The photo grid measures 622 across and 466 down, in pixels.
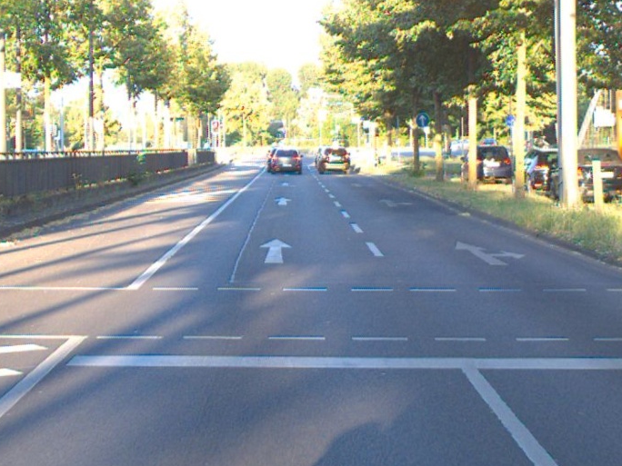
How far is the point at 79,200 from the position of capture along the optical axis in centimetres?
3323

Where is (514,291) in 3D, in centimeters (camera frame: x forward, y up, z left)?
(1540, -58, -213)

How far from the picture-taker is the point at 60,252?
20.6 m

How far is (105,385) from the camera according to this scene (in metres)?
9.47

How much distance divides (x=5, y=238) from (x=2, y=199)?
12.8 ft

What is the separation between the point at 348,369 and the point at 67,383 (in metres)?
1.90

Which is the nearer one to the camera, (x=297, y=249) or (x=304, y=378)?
(x=304, y=378)

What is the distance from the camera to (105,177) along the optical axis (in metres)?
42.0

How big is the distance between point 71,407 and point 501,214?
22877 millimetres

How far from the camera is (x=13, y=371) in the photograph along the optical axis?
10003 mm

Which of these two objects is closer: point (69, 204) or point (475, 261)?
point (475, 261)

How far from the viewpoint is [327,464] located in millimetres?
7123

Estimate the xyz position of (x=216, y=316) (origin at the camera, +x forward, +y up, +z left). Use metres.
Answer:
(13.07, -0.71, 0.83)

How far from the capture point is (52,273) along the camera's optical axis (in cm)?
1735

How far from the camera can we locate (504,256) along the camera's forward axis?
798 inches

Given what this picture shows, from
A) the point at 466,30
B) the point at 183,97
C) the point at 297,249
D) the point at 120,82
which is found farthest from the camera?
the point at 183,97

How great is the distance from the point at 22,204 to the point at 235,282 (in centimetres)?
1359

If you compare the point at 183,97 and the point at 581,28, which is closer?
the point at 581,28

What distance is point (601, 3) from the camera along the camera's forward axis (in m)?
36.5

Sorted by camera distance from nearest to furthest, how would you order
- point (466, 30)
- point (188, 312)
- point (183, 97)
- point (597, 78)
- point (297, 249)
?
point (188, 312), point (297, 249), point (597, 78), point (466, 30), point (183, 97)

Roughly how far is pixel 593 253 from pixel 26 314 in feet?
33.2

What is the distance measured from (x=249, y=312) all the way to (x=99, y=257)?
261 inches

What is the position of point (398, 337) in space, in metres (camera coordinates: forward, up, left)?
(11.87, -0.80, -0.70)
